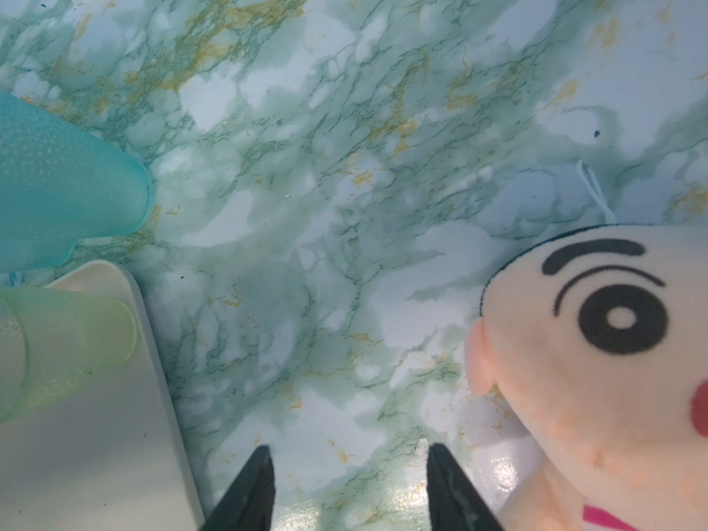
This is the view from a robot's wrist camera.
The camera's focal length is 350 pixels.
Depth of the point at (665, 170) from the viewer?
about 180 mm
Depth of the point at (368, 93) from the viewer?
about 221 mm
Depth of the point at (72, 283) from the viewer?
about 276 mm
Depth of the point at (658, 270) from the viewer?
about 112 mm
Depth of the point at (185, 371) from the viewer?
about 255 mm
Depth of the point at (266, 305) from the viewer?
about 238 mm
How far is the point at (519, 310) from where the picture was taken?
about 130 mm
